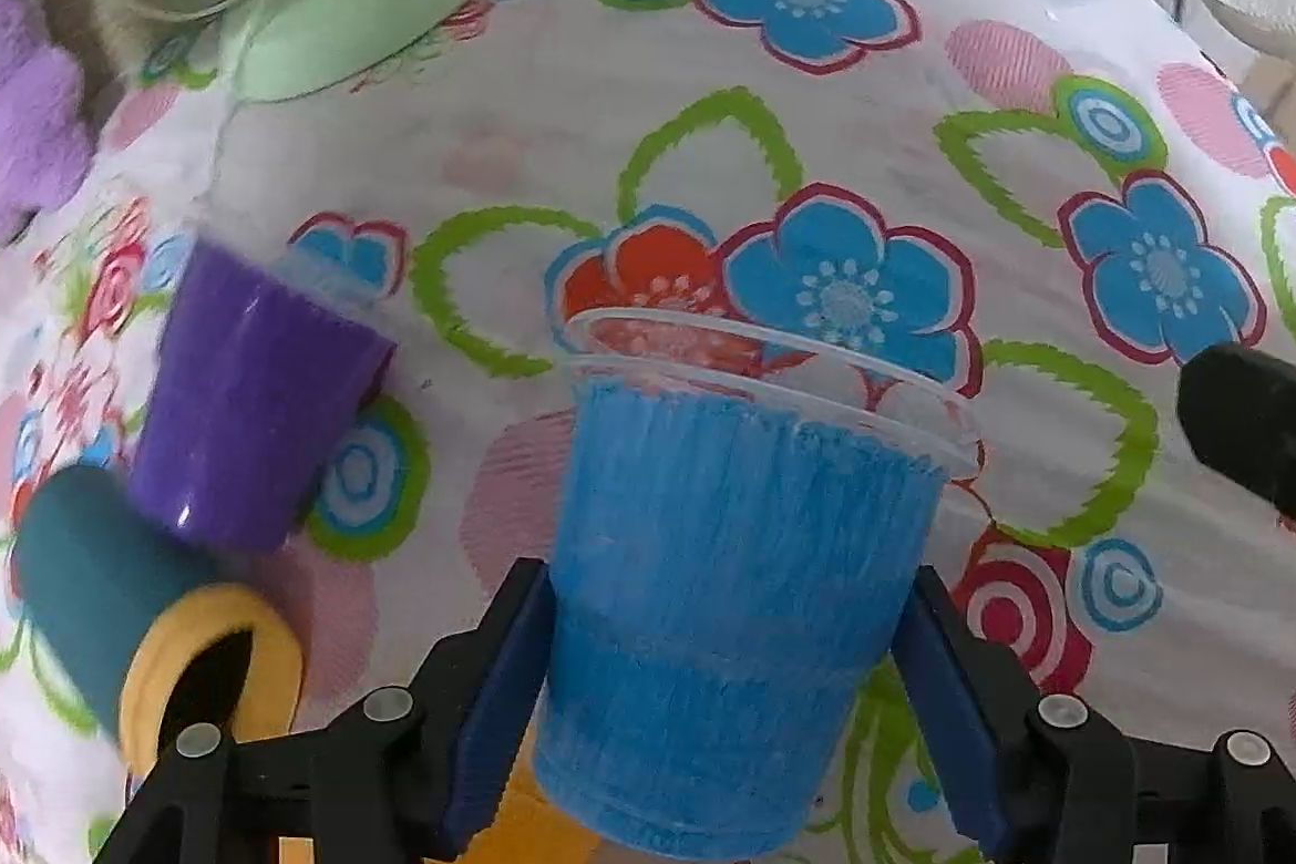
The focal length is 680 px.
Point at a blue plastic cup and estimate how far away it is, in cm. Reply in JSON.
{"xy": [752, 485], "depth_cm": 8.9}
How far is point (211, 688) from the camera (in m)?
0.15
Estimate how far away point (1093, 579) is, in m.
0.16
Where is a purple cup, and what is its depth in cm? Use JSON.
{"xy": [266, 376], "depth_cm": 13.7}
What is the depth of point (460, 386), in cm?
19.0
